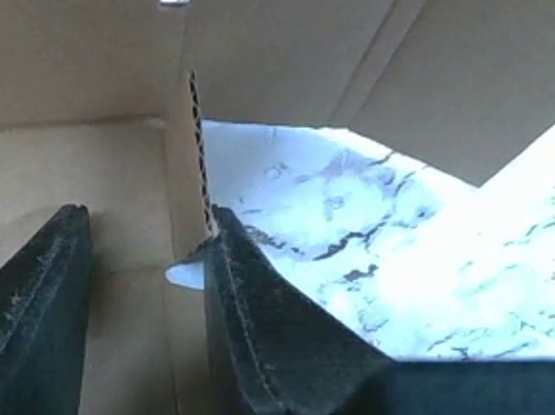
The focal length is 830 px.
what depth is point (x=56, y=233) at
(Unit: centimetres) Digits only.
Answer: 12.5
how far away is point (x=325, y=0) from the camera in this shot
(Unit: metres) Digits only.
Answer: 0.124
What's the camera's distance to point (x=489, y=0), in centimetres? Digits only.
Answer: 12.5
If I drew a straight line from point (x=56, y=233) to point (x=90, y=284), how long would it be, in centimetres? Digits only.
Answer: 2.9
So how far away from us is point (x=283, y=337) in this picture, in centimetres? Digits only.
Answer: 8.9
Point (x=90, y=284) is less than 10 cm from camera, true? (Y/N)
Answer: N
